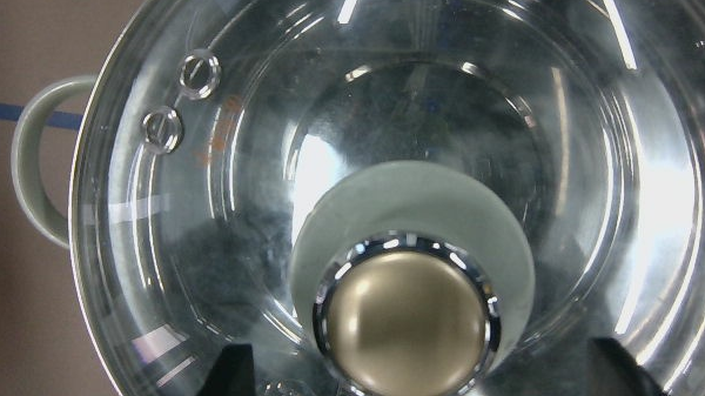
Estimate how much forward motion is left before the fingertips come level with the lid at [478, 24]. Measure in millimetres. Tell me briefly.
Approximately 89 mm.
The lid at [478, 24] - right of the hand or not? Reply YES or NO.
YES
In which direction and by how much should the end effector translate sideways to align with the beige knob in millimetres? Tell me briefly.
5 mm left, roughly.
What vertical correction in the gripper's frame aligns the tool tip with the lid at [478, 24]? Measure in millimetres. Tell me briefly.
The gripper should go 108 mm up.
